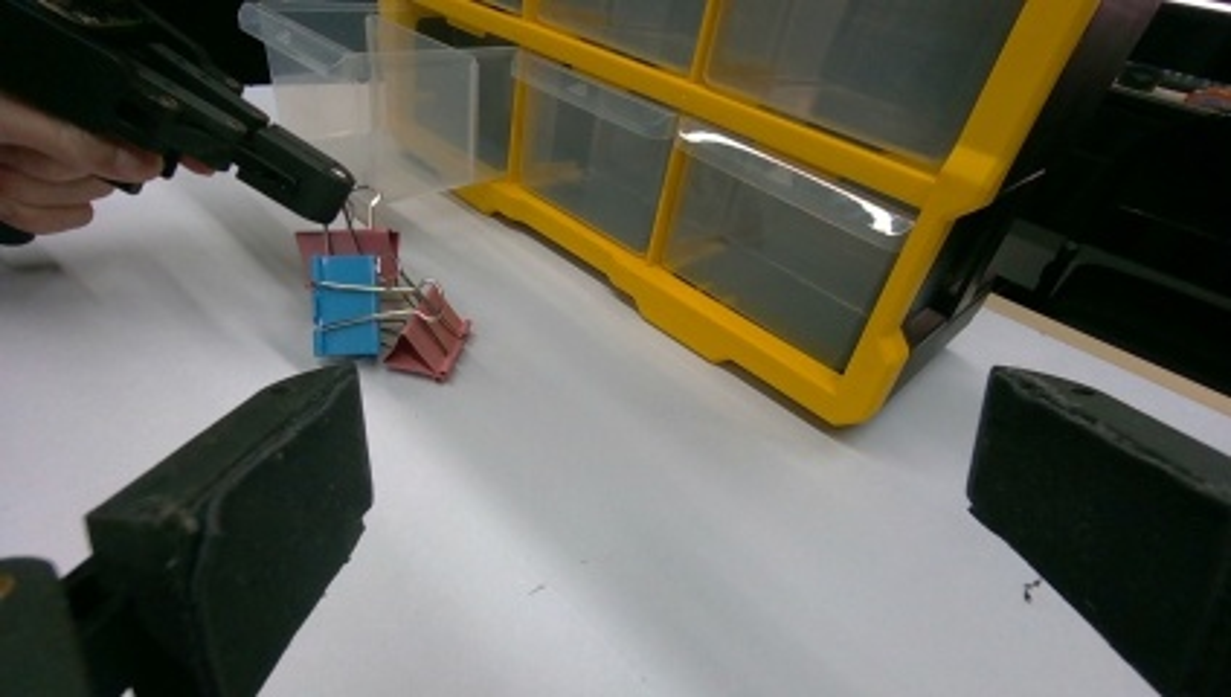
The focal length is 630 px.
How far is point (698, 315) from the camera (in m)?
0.313
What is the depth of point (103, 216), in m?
0.331
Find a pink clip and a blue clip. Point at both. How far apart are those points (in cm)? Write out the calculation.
Pink clip: pixel (425, 352), depth ≈ 26.8 cm
Blue clip: pixel (344, 274), depth ≈ 26.1 cm
Offset across the image ≈ 4.6 cm
Depth offset = 26.8 - 26.1 = 0.7 cm
Straight-line distance = √(offset across the image² + depth offset²) = √(4.6² + 0.7²) = 4.7 cm
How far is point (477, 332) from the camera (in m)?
0.305
